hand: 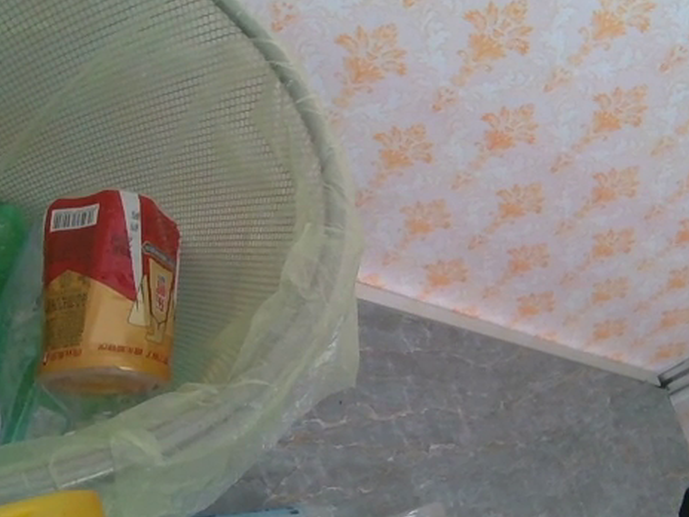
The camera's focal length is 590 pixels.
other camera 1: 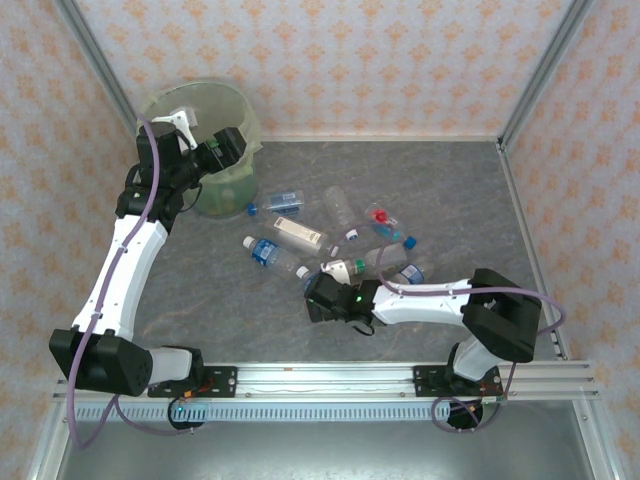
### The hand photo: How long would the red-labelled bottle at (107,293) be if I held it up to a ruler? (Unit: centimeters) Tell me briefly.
9.6 cm.

